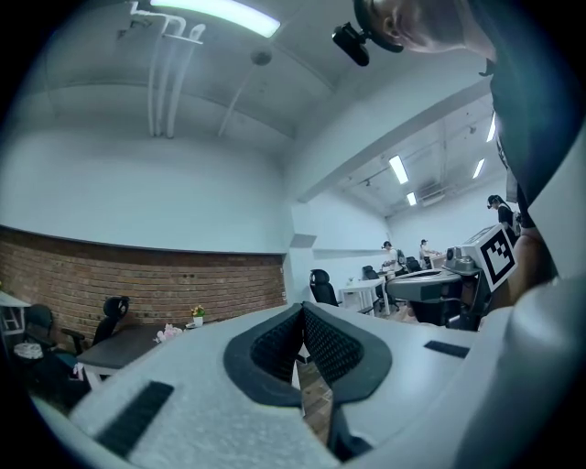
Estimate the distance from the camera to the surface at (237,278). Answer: Approximately 1.37 meters
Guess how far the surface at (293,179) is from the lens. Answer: Approximately 1.93 meters
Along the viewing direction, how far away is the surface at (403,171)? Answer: Approximately 2.40 meters
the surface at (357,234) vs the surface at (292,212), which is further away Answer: The surface at (357,234)
